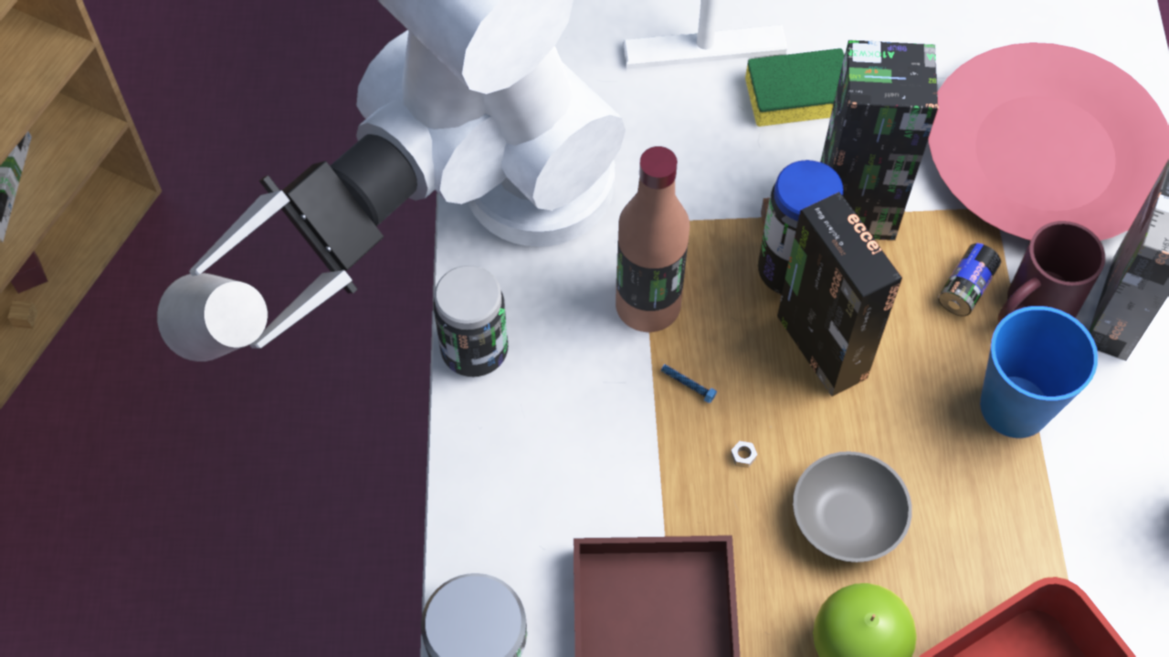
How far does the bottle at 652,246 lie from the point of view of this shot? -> 1.35 m
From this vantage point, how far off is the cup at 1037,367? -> 1.43 m
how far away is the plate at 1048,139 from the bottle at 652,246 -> 0.46 m
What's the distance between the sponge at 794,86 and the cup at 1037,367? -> 0.36 m
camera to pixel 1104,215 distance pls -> 1.52 m
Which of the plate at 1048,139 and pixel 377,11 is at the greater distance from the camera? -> pixel 377,11
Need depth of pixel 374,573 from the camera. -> 2.23 m
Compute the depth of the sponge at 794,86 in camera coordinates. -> 1.57 m
